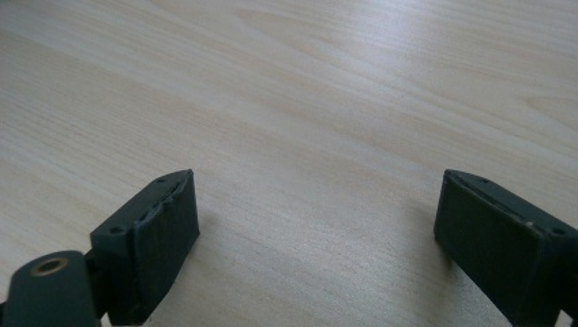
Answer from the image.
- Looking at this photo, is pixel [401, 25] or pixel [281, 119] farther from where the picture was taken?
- Pixel [401, 25]
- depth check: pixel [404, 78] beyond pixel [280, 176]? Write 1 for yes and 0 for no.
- 1
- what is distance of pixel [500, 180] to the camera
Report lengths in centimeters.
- 11.6 centimeters
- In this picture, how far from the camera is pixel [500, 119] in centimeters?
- 12.9 centimeters
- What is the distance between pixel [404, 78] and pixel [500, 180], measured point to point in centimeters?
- 6.1 centimeters
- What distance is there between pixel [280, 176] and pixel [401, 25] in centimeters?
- 11.0 centimeters
